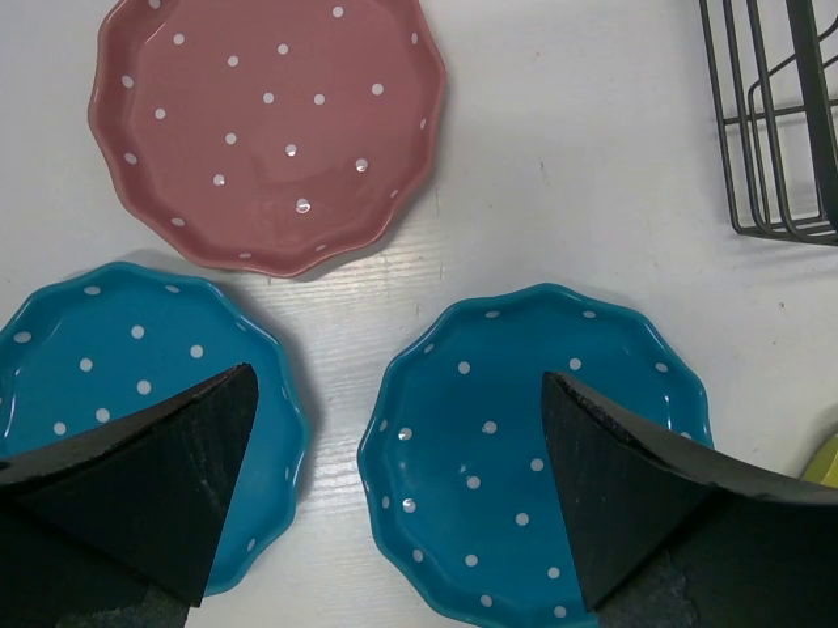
Gust hitting the dish rack @ (778,147) on its outward-facing side: would it move left or right in the photo?
=> left
If this photo were printed and then turned round through a full circle, which side would the dish rack @ (778,147) be on, left or right?
=> right
